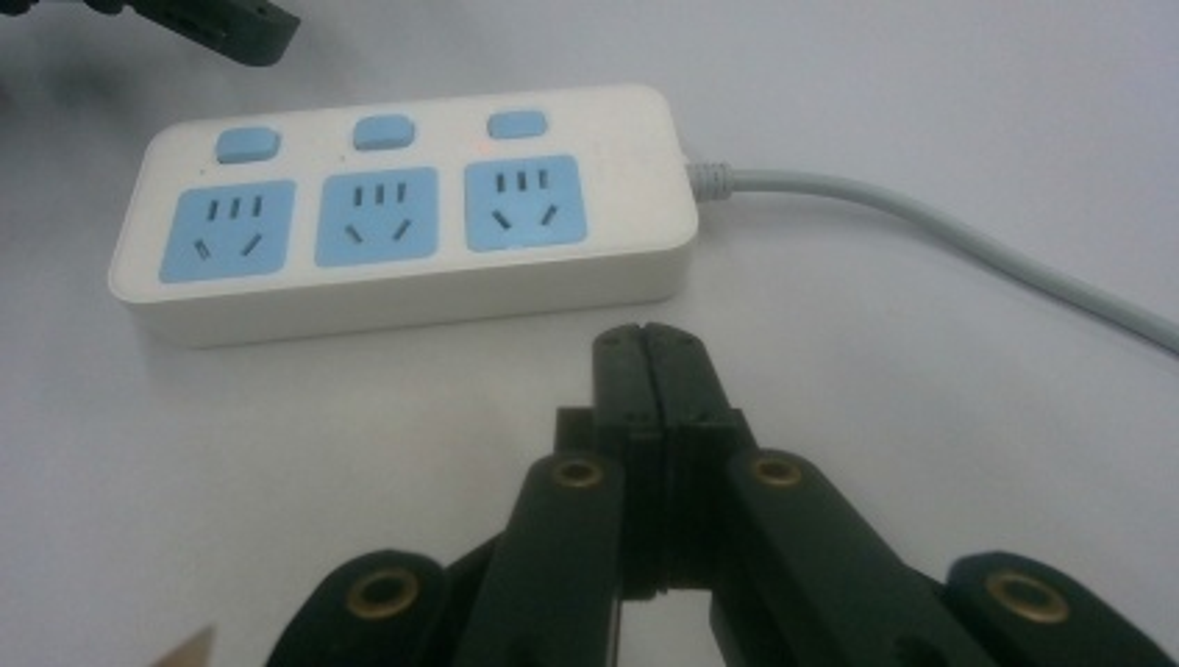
**Question:** What length does the power strip have? (Unit: inches) Leave out the unit.
**Answer:** 6.4

**Question:** Would you mind estimating how wide the power strip is? (Unit: inches) Leave out the unit.
**Answer:** 2.8

**Question:** Along the viewing direction, how far away is the power strip? (Unit: inches) Leave out the unit.
**Answer:** 6.8

